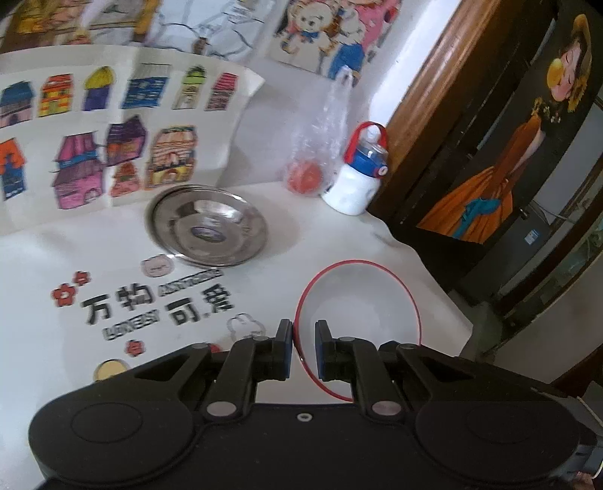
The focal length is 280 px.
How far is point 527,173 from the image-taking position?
912 millimetres

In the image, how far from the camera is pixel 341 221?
576mm

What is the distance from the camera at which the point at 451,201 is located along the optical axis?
2.951 ft

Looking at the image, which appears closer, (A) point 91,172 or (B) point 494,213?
(A) point 91,172

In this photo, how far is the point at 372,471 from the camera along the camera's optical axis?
0.040m

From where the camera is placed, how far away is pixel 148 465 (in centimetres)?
3.6

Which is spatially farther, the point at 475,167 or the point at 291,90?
the point at 475,167

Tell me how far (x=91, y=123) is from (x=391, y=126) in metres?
0.590

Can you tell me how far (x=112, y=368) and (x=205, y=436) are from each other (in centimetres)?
24.4

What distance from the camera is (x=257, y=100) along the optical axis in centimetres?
39.8

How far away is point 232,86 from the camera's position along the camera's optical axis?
34.7 cm

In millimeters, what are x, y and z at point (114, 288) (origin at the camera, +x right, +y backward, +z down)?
(-219, -271, 33)

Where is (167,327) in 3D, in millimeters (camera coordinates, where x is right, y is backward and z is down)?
(-149, -275, 73)

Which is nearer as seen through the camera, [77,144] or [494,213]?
[77,144]

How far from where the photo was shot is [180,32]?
0.228 metres

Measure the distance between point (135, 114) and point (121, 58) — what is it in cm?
8.3

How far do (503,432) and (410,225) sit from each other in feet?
3.168
